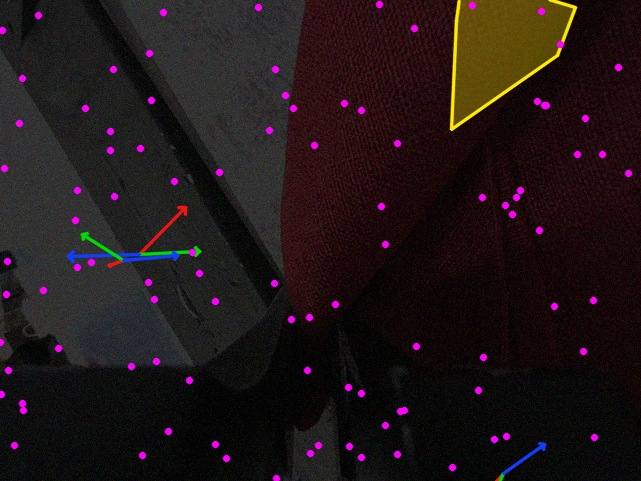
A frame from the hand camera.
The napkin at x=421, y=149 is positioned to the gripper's right.
